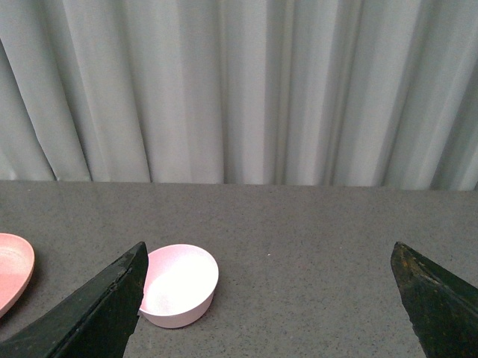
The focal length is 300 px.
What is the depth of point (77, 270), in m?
0.47
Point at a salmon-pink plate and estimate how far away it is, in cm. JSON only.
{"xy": [17, 255], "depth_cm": 49.0}
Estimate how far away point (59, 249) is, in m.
0.51
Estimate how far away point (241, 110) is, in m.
0.62
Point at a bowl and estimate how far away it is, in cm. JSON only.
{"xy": [183, 271], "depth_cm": 46.0}
